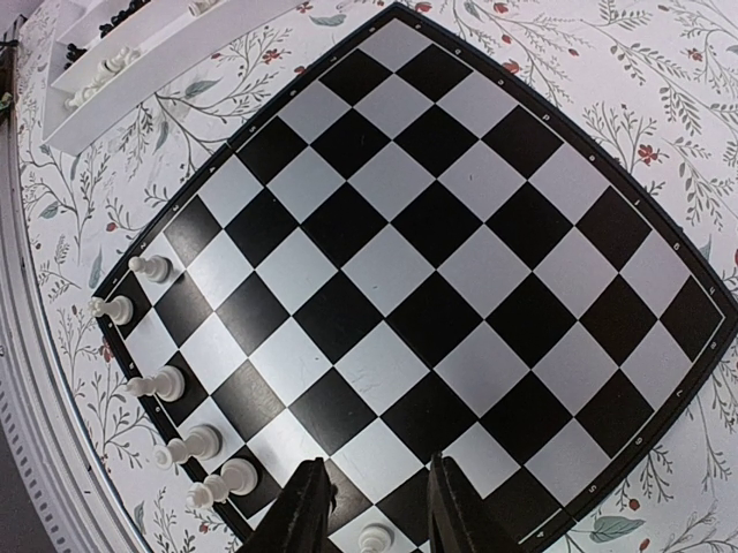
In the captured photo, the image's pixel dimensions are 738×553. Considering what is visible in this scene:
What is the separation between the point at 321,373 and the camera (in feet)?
0.586

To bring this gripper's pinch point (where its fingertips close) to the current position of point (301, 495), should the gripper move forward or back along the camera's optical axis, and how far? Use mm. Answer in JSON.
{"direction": "back", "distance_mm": 21}

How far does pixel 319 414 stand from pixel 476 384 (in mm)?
73

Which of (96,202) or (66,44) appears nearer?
(96,202)

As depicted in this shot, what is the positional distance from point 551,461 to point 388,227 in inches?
5.30

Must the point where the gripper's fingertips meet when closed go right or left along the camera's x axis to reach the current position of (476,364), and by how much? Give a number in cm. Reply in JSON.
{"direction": "right", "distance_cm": 4.5}

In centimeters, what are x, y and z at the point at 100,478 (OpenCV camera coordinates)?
(-19.4, 14.7, 21.0)

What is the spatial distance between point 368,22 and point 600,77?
0.149 m

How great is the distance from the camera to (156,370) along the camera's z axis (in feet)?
0.641

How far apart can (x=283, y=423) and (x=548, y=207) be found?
16.4 cm

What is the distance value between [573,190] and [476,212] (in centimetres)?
5.1

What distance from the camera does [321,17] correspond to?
0.780ft

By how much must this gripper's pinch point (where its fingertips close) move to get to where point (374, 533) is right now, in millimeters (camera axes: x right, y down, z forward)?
(0, 70, 65)

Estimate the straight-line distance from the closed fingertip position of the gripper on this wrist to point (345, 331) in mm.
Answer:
91

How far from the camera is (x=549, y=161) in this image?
176 millimetres

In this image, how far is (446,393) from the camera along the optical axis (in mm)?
167

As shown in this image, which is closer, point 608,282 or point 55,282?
point 608,282

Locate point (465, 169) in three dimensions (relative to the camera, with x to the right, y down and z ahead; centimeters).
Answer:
(4.6, -5.1, 18.3)

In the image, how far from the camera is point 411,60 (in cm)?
20.0

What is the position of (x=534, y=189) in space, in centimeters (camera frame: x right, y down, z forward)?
(7.8, -4.1, 17.5)

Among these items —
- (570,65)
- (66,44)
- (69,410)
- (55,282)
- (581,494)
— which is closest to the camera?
(581,494)

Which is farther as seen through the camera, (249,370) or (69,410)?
(69,410)

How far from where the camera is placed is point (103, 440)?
0.704 ft

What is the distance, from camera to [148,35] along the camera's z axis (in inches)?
10.59

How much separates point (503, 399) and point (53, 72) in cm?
45.2

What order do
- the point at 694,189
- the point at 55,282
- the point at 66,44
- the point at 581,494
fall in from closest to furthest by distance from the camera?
the point at 581,494
the point at 694,189
the point at 55,282
the point at 66,44

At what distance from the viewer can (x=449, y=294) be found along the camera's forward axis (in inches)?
6.86
